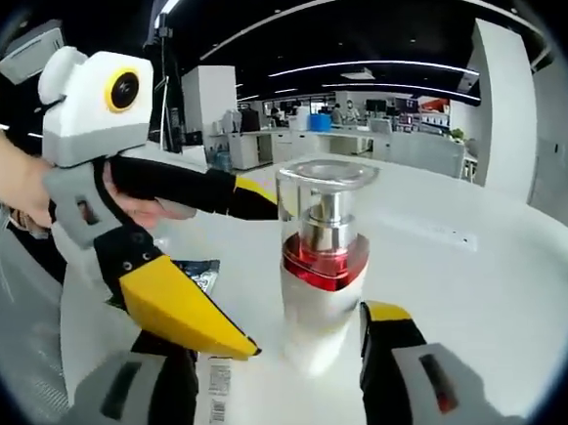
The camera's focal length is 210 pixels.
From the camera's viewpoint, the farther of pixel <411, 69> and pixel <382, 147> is pixel <411, 69>.
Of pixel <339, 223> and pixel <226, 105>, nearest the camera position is pixel <339, 223>.
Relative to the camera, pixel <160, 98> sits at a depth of forty-seven centimetres.
